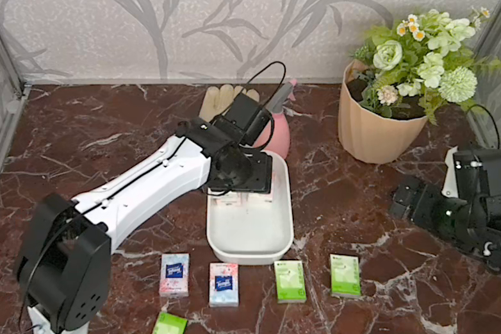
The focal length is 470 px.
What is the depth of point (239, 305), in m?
0.86
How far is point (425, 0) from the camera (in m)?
1.10
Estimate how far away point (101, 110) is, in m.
1.18
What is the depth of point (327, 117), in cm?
115.9
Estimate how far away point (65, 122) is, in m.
1.15
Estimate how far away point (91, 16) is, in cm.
111.7
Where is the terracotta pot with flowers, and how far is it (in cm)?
(405, 73), 87.5 cm
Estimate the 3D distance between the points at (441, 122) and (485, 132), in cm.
12.9
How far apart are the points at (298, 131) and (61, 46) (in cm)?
62.3
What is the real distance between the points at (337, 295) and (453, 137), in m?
0.51
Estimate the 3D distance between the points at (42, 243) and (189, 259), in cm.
45.4
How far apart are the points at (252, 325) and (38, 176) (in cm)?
56.0
